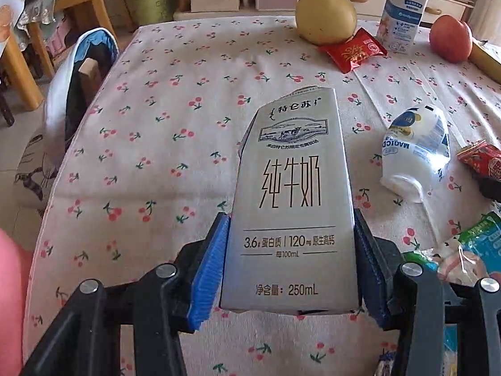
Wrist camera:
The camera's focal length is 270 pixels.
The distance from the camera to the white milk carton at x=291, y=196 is 12cm.
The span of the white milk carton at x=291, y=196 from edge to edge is 5cm.
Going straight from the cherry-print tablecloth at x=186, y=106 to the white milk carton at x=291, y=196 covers 17cm.
